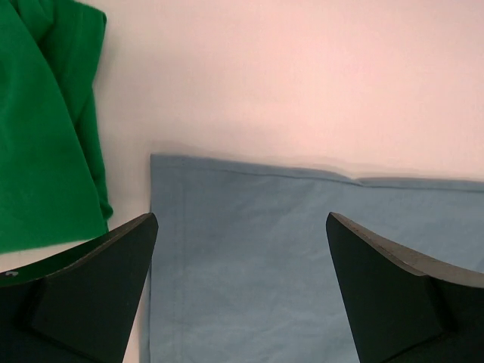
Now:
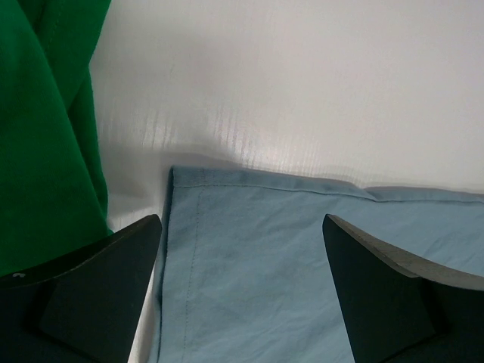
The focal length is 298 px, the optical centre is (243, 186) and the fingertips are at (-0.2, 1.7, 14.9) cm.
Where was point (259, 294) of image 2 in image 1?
[250, 284]
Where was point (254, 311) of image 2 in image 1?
[245, 304]
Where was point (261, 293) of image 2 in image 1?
[251, 283]
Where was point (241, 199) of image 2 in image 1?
[222, 184]
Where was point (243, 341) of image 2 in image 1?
[241, 337]
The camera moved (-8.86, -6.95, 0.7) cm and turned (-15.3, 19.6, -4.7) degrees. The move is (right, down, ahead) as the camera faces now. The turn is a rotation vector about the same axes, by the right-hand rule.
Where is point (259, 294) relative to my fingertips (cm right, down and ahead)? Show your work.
In image 1: (250, 284)
Lens distortion: small
Without the rotation = (250, 284) rotated by (15.3, -19.6, 4.7) degrees = (142, 199)
Disparity in x = 142 - 259 = -117 px
Pixels from centre = 142 - 243 = -101 px
Depth = (focal length * move right - pixels from centre * move ahead) / disparity = (298 * (-8.86) - (-101) * 0.7) / (-117) = (-2640.28 - (-70.7)) / (-117) = -2569.58 / (-117) = 22.0 cm
Right of the camera = (x - centre x) * depth / focal length = (259 - 243) * 22.0 / 298 = 1.2 cm
Down from the camera = (y - centre y) * depth / focal length = (294 - 186) * 22.0 / 298 = 8.0 cm
Offset = (right, down, depth) - fingertips = (1.2, 8.0, 22.0) - (-0.2, 1.7, 14.9) = (1.4, 6.3, 7.1) cm
If I closed now, would that point be between the fingertips? no
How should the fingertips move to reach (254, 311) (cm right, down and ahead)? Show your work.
In image 1: (245, 304)
Lens distortion: small
Without the rotation = (245, 304) rotated by (15.3, -19.6, 4.7) degrees = (135, 218)
Disparity in x = 135 - 254 = -119 px
Pixels from centre = 135 - 243 = -108 px
Depth = (focal length * move right - pixels from centre * move ahead) / disparity = (298 * (-8.86) - (-108) * 0.7) / (-119) = (-2640.28 - (-75.6)) / (-119) = -2564.68 / (-119) = 21.6 cm
Right of the camera = (x - centre x) * depth / focal length = (254 - 243) * 21.6 / 298 = 0.8 cm
Down from the camera = (y - centre y) * depth / focal length = (311 - 186) * 21.6 / 298 = 9.1 cm
Offset = (right, down, depth) - fingertips = (0.8, 9.1, 21.6) - (-0.2, 1.7, 14.9) = (1.0, 7.4, 6.7) cm
If I closed now, would that point be between the fingertips? no
